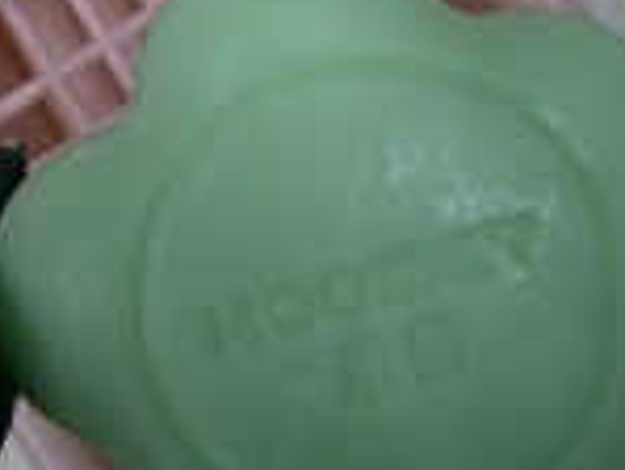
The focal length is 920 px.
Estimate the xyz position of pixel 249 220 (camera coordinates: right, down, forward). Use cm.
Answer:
(-0.4, -0.1, 6.0)

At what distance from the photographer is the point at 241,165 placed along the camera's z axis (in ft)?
0.198

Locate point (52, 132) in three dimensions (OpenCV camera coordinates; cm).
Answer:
(-3.9, -1.5, 13.3)

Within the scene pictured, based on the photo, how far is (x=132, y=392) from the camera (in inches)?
2.47

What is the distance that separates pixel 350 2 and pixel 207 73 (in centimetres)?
1.1

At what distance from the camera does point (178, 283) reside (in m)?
0.061

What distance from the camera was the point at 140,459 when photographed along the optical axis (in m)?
0.064

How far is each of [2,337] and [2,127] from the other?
6.7cm

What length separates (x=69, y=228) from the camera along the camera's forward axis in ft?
0.212

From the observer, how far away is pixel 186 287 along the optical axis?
0.061 m

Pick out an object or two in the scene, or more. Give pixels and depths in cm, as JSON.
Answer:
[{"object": "green flower-shaped soap", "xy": [350, 308], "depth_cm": 6.0}]

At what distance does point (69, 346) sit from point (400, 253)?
2.4 cm

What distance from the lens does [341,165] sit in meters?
0.060

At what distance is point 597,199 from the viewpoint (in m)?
0.063
